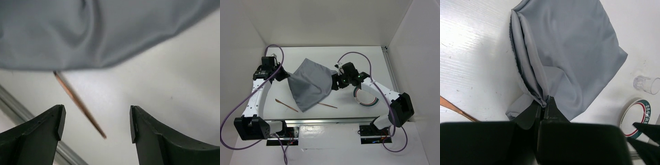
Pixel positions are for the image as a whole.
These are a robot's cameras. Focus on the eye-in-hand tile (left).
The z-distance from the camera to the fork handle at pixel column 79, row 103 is 31.1 cm.
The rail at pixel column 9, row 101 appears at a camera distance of 37.4 cm.
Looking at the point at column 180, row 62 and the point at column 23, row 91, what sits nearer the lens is the point at column 180, row 62.
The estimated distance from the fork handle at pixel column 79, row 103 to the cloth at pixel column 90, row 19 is 14.2 cm.
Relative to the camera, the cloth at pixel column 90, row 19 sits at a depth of 27.4 cm.
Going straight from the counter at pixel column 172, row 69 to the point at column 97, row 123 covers 15.1 cm.
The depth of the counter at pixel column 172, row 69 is 24.7 cm.
